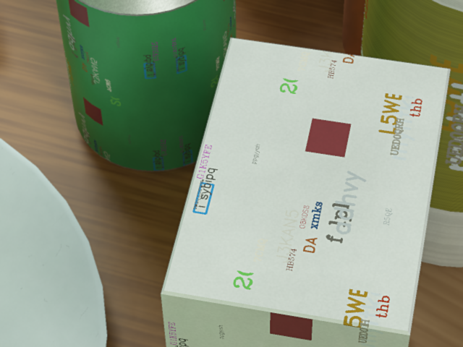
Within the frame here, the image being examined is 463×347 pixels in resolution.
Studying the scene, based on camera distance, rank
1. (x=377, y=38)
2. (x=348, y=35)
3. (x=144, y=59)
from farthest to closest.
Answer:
(x=348, y=35)
(x=144, y=59)
(x=377, y=38)

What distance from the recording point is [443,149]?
1.838 feet

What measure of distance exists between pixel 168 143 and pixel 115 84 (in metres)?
0.04

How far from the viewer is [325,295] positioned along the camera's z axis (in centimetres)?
41.9

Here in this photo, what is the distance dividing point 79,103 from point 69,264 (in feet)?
0.25

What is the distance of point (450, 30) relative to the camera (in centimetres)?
50.9

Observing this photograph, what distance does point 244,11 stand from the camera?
711 millimetres

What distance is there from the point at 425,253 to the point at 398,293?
203 millimetres

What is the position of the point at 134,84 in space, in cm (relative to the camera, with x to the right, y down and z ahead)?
(-4.0, -3.6, 60.1)

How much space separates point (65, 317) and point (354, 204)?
0.19m

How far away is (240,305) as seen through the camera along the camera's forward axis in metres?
0.42

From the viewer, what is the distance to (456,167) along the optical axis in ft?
1.86

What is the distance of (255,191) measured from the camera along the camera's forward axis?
0.44 metres

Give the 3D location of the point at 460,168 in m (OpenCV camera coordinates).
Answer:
(0.088, -0.002, 0.567)

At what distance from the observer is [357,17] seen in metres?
0.66

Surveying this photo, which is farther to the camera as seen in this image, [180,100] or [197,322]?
[180,100]

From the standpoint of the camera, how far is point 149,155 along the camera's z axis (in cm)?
64.0

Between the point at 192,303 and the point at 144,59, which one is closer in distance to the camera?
the point at 192,303

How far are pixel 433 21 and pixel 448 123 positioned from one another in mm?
52

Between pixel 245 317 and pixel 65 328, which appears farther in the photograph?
pixel 65 328

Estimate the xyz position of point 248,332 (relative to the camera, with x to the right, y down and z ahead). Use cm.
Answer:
(0.5, 4.6, 42.8)

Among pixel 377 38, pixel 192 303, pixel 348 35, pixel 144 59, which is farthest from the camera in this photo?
pixel 348 35

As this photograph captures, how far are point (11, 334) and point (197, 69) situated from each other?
131mm
